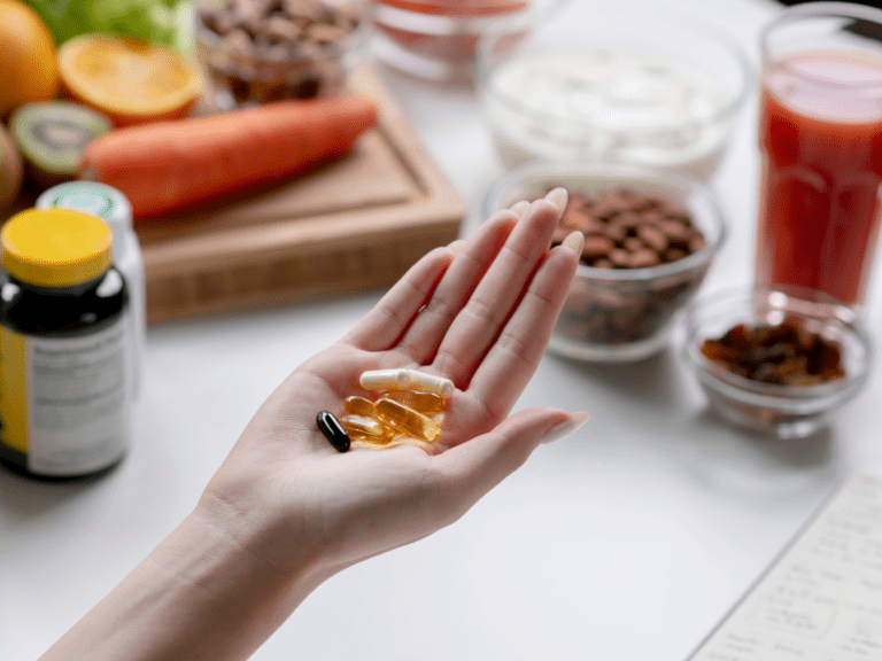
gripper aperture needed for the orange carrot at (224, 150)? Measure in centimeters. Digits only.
4.0
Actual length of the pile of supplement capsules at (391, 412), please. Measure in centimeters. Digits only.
5.2
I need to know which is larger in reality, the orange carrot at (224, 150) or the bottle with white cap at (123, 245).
orange carrot
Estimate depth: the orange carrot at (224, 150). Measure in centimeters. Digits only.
80.3
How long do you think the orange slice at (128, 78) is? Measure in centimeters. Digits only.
7.7
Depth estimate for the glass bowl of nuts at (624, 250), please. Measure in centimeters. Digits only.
75.0
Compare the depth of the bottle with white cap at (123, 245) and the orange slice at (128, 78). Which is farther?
orange slice
